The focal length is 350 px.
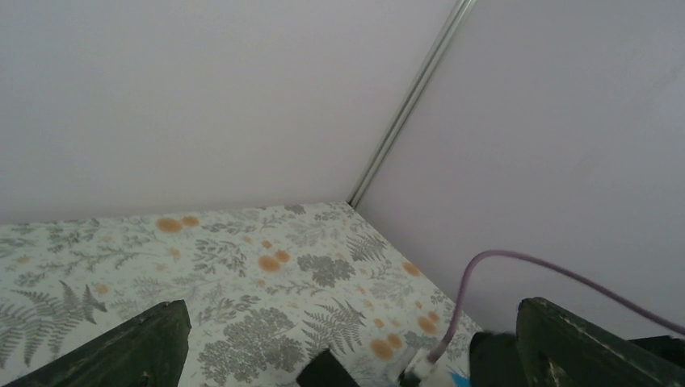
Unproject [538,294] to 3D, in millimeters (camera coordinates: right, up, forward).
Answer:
(406, -214, 725)

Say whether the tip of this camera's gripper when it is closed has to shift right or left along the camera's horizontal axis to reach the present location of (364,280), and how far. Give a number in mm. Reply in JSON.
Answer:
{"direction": "right", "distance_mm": 40}

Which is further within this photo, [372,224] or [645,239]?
[372,224]

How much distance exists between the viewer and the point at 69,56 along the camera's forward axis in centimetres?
39.7

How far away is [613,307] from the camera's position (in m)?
0.648

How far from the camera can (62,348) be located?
1.187 feet

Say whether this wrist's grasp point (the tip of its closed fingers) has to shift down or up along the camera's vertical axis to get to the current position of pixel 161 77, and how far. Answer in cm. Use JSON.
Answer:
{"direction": "up", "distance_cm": 19.2}

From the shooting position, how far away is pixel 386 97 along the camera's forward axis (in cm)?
84.3

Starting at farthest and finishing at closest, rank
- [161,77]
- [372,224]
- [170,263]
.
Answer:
1. [372,224]
2. [170,263]
3. [161,77]

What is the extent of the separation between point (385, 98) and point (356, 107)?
95 mm

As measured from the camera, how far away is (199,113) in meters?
0.544

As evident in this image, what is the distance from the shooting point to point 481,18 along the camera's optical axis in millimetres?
786

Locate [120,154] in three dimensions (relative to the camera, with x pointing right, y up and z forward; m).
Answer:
(-0.323, 0.055, 0.501)

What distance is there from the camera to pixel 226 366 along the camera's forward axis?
16.79 inches

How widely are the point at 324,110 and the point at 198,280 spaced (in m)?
0.407

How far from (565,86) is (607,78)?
67 mm

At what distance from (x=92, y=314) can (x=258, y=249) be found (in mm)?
276

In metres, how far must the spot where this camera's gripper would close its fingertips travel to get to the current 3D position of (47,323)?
0.440

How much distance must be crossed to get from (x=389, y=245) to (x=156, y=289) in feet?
1.828

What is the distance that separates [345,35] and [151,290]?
0.527 meters

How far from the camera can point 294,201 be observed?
84.4 cm

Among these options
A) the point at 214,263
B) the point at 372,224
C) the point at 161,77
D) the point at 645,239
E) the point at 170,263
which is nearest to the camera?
the point at 161,77

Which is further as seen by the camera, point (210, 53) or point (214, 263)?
point (214, 263)

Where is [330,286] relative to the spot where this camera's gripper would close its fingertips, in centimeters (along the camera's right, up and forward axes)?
(-2.6, -13.9, 55.0)

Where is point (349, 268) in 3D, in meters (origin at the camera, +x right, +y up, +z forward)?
(0.011, -0.158, 0.722)

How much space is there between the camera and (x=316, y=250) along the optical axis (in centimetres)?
72.3

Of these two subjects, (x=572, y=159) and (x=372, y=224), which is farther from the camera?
(x=372, y=224)
